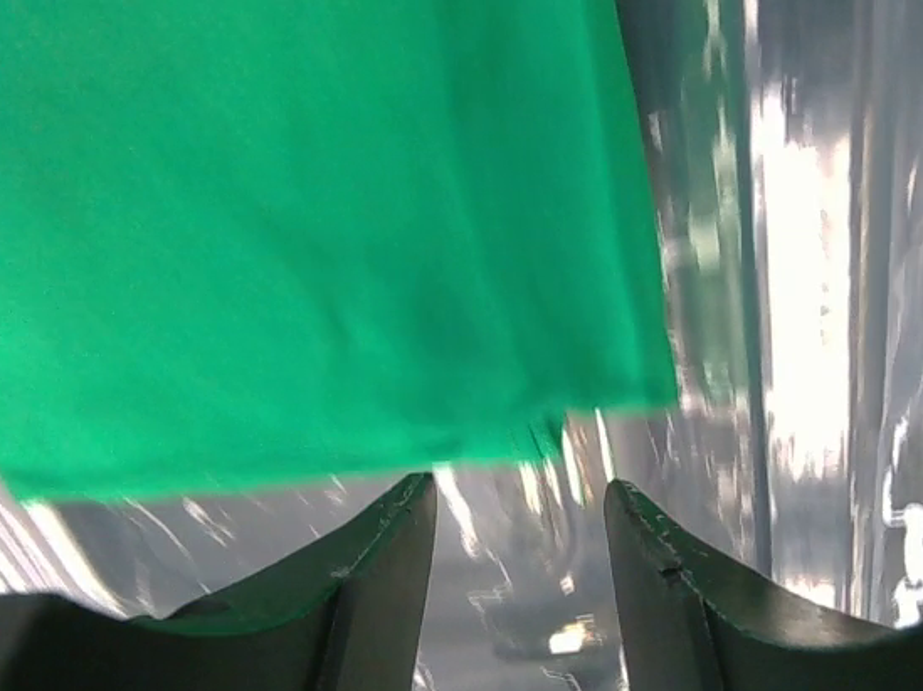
Which side of the frame should the bin at (863, 337) be slid toward to align with the gripper?
left
Which direction, right or left, takes the gripper farther from the green t-shirt at (308, 219)?
right
To get the green t-shirt at (308, 219) to the bin at (863, 337), which way does it have to go in the frame: down or up?
down
